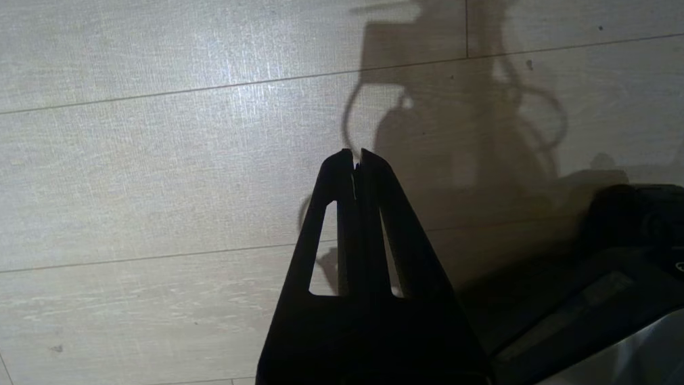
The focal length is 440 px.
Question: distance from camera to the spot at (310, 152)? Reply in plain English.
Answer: Somewhere near 49.2 centimeters.

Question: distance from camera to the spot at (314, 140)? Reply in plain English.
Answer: Somewhere near 48.8 centimeters.

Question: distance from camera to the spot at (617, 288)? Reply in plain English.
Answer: Somewhere near 32.5 centimeters.

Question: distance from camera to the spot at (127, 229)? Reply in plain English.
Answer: Somewhere near 51.6 centimeters.

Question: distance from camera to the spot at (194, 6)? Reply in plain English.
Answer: Somewhere near 43.3 centimeters.

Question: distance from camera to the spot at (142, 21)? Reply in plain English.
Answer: Somewhere near 43.5 centimeters.

